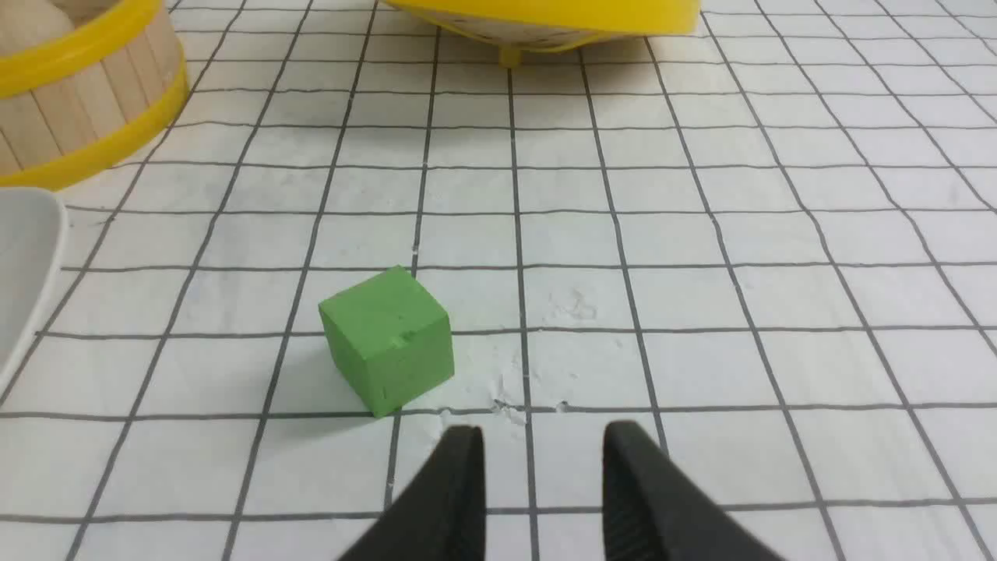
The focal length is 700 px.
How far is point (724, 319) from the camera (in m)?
0.29
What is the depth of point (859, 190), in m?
0.36
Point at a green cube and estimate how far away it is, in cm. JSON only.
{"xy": [385, 320], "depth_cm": 24.5}
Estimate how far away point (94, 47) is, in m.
0.34
